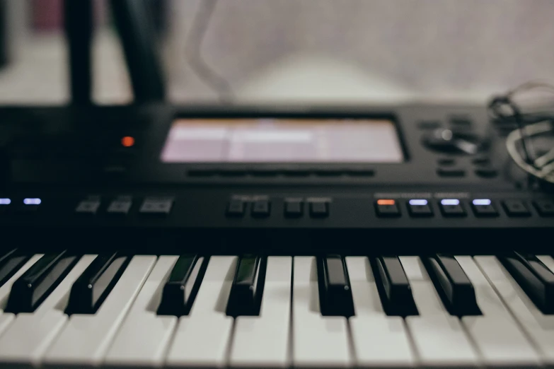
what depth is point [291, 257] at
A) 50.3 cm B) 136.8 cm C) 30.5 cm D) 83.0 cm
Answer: C
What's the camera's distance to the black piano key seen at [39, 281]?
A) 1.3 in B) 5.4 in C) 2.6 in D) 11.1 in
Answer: D
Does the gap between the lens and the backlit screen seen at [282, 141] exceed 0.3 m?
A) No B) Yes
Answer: B
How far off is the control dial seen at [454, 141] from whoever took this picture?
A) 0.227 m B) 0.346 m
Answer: B
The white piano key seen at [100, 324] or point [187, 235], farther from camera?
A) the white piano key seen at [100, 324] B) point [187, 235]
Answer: B
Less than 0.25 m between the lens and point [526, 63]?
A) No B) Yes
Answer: A
